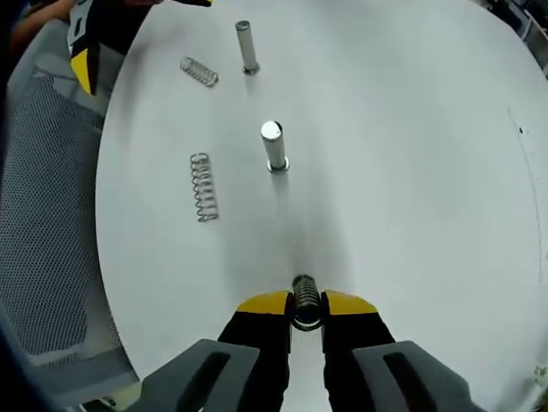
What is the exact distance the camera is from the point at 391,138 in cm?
16.2

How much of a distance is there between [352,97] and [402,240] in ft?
0.436

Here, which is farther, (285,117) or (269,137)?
(285,117)

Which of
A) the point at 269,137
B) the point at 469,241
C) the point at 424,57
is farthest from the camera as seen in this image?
the point at 424,57

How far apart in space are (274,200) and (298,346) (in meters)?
0.116

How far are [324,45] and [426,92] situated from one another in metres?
0.123

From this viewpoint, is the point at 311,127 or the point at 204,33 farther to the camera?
the point at 204,33

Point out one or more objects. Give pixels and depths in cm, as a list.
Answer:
- held spring [307,302]: 11.2 cm

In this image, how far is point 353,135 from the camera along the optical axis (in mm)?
164

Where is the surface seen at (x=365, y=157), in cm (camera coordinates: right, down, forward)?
(7.4, -3.9, 16.1)

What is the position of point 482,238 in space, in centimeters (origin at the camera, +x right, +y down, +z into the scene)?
(20.7, 3.6, 14.0)

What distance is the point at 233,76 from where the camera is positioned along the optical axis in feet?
0.599

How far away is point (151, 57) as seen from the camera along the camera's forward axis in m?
0.202

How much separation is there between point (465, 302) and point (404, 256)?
0.325 feet

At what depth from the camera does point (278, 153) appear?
0.444 feet

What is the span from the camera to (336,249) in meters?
0.153

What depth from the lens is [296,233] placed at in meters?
0.157

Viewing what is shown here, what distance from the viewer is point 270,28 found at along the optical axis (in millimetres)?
192
